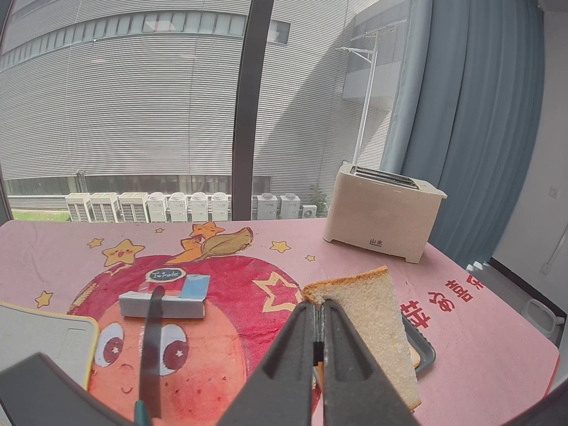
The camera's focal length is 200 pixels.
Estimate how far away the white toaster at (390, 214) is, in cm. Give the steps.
True size ≈ 21.6 cm
Opposite edges: (331, 199), (433, 225)
Apparent size = √((433 - 331)² + (225 - 199)²) = 105 px
Depth = focal length · true size / apparent size = 200 · 21.6 / 105 = 41.1 cm
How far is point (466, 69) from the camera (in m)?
0.681
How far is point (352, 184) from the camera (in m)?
0.393
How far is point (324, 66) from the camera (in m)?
0.684
